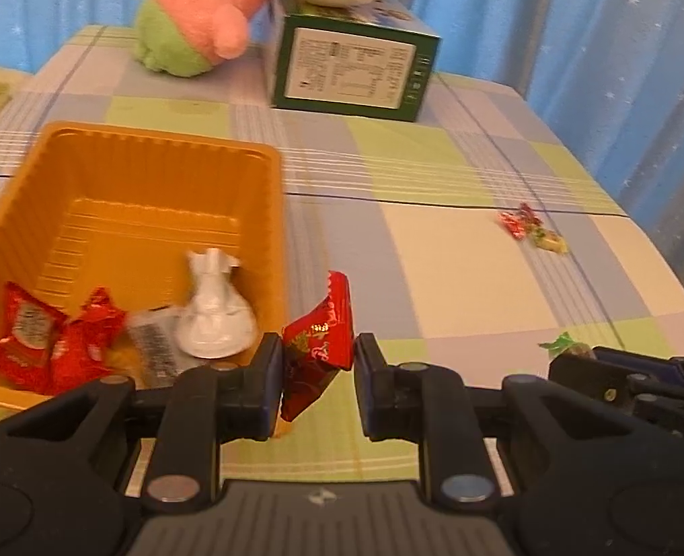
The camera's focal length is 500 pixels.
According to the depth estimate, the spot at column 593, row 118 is 944 mm from the camera.
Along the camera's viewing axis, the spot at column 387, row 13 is 610 mm out.
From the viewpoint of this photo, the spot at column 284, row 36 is 539 mm away.
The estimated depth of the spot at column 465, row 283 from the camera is 460 mm.
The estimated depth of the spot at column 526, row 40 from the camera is 818 mm.
